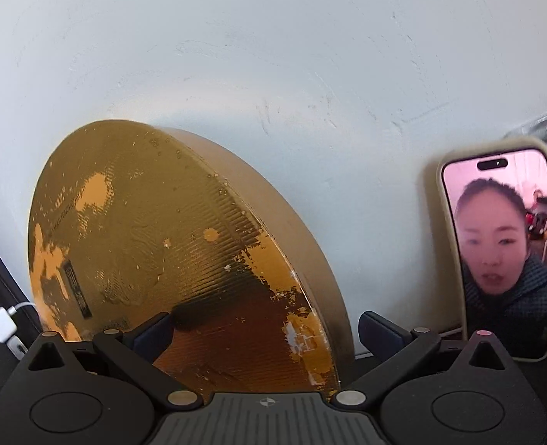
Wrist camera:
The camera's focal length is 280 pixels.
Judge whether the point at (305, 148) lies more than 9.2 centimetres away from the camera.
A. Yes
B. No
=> A
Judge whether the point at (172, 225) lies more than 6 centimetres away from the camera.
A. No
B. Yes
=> B
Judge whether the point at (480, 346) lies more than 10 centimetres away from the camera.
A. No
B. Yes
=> A
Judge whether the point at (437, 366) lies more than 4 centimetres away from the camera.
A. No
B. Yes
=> B
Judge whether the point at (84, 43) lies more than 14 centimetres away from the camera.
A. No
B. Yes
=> B
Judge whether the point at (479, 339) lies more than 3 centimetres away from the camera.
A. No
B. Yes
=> B
